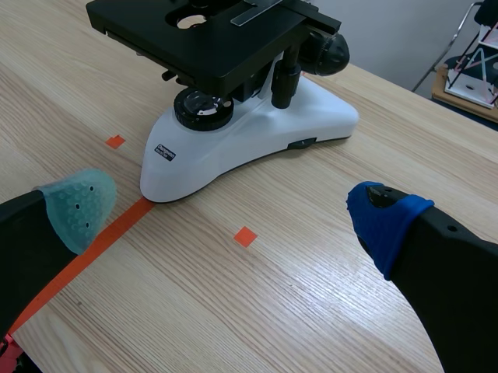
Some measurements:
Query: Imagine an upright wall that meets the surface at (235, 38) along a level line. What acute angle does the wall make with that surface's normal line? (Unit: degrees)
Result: 3
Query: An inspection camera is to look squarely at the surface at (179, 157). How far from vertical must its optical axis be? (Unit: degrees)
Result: 24
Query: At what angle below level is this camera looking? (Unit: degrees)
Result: 56
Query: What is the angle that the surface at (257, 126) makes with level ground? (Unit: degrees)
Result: 47
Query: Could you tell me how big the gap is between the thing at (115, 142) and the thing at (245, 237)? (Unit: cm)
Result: 20
